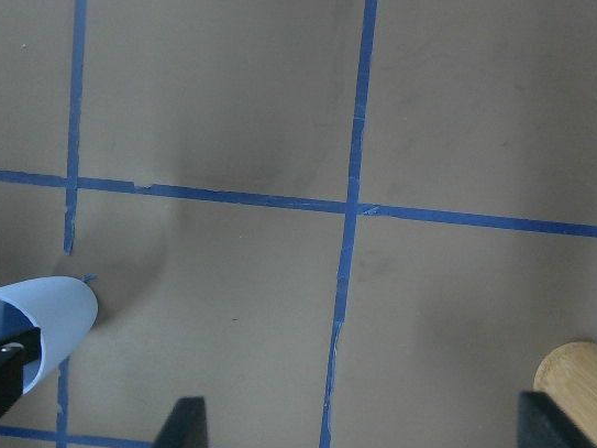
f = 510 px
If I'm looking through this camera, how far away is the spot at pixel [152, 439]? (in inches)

about 19 inches

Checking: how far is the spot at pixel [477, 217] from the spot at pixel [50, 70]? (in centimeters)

about 39 centimeters

